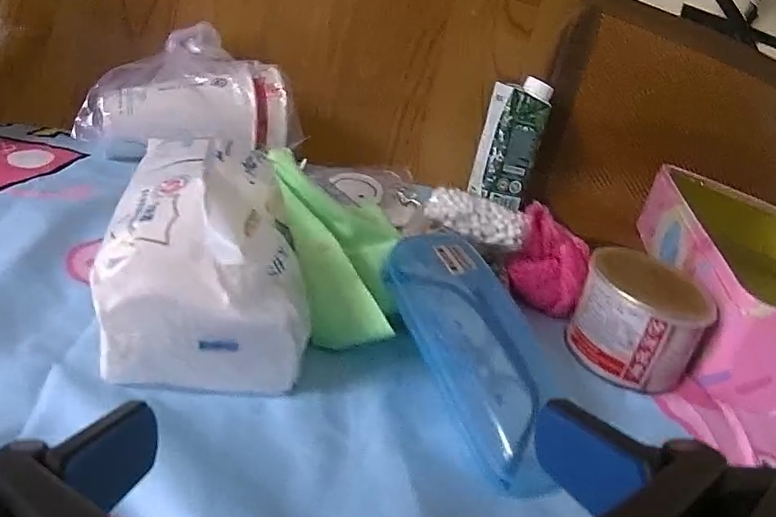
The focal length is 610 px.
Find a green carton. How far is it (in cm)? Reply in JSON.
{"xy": [512, 145], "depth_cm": 54.6}
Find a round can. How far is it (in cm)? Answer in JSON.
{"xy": [639, 316], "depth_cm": 31.0}
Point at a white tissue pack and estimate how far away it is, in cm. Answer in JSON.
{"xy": [201, 292], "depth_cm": 23.5}
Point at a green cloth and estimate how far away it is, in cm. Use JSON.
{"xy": [336, 259], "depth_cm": 30.2}
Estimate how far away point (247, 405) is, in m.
0.26
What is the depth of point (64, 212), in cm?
36.5
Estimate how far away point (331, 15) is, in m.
0.56
